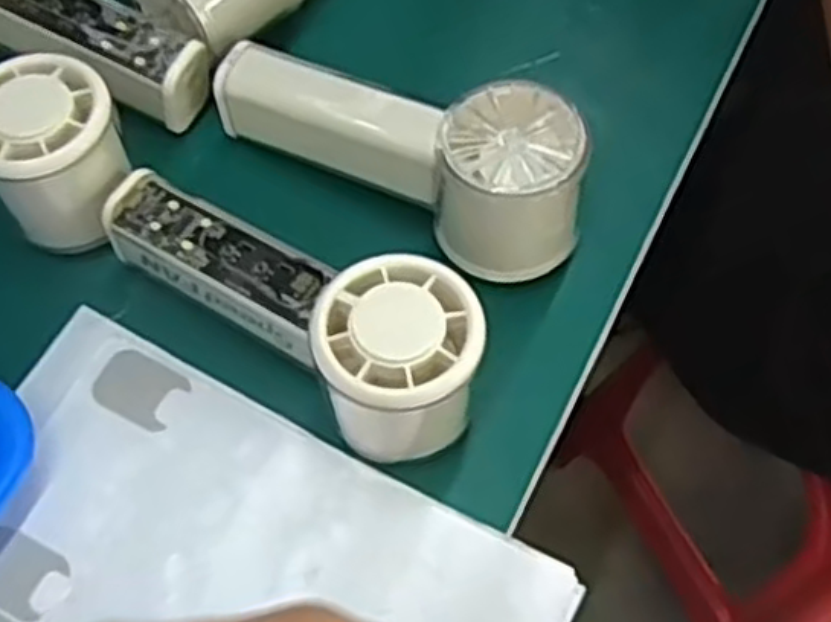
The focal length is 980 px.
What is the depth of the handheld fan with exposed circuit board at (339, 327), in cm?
35.9
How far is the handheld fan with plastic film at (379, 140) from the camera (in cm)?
39.1
